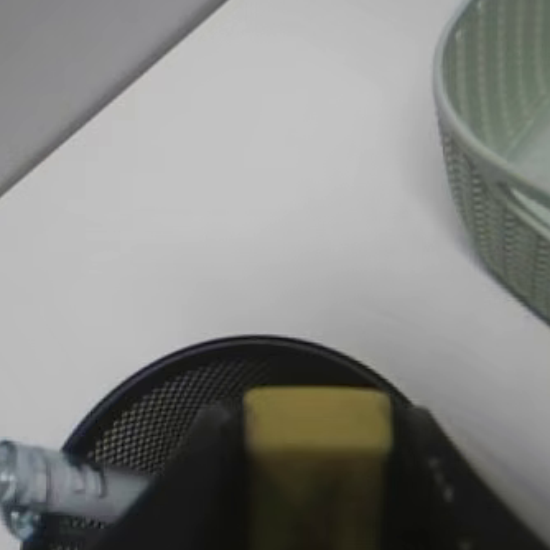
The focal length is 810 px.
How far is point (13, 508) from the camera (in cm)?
13.8
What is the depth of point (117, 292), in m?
0.277
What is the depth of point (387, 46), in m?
0.311
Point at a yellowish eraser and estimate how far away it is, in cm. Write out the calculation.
Pixel: (316, 442)
Endpoints: (251, 500), (381, 501)
Apparent size = √((381 − 251)² + (501 − 500)²) = 130 px
True size ≈ 1.8 cm
Depth = focal length × true size ÷ apparent size = 810 × 1.8 ÷ 130 = 11.2 cm
